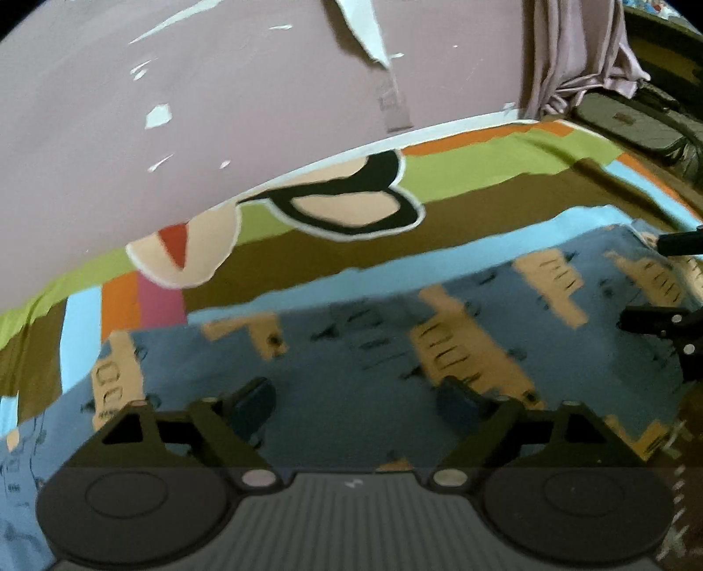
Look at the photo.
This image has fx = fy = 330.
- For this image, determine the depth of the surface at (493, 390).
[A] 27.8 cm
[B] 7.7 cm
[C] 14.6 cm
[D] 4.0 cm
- [C] 14.6 cm
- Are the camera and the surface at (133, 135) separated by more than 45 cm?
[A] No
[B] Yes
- [A] No
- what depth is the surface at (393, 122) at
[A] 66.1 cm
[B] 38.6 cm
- [B] 38.6 cm
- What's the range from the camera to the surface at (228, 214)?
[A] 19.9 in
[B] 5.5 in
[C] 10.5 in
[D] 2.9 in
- [C] 10.5 in
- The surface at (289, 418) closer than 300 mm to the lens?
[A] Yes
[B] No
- [A] Yes
